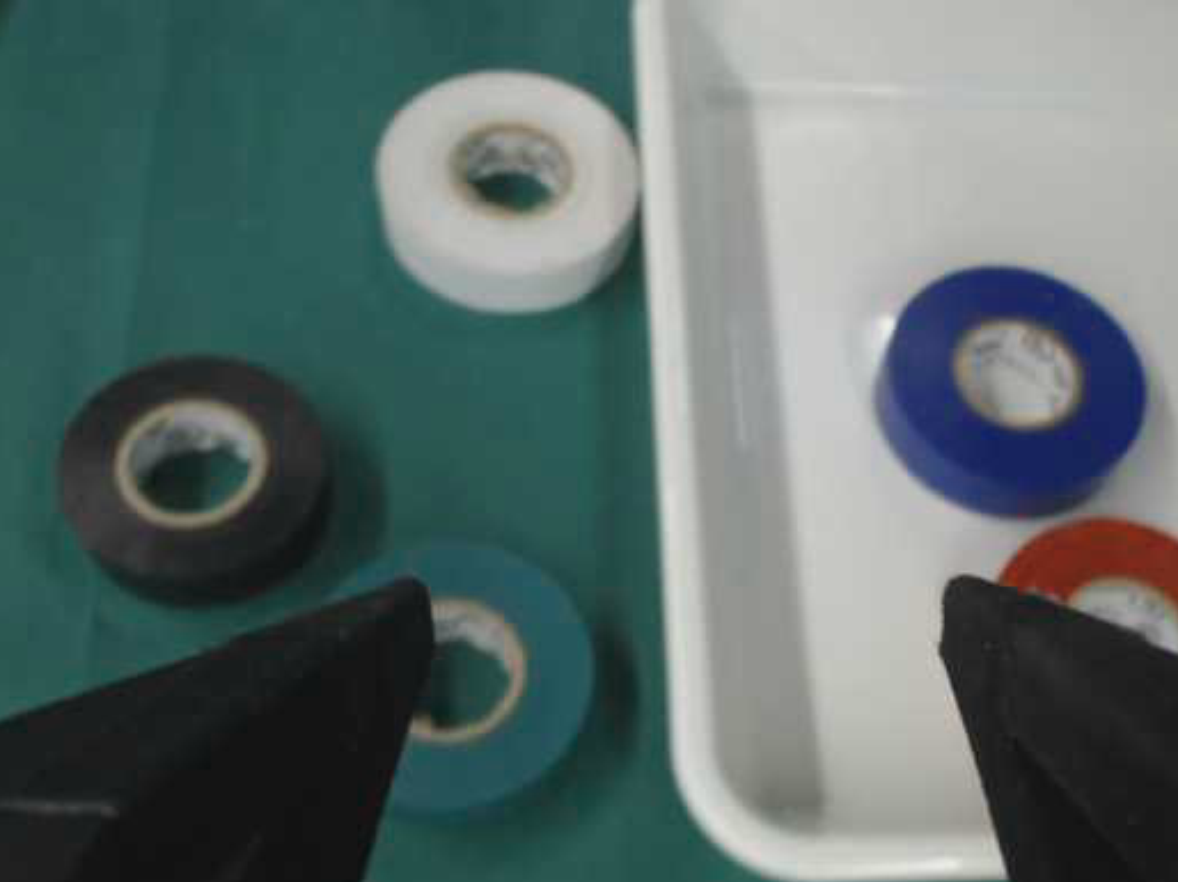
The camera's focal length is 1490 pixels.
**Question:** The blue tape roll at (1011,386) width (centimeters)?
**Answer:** about 7 centimeters

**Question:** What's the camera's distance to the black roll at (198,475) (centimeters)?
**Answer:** about 40 centimeters

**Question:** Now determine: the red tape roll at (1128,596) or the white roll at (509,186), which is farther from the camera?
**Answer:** the white roll

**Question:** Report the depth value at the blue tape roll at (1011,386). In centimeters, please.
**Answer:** about 43 centimeters

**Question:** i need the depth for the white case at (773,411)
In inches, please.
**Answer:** about 17 inches

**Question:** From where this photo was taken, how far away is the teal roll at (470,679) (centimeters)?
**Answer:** about 38 centimeters

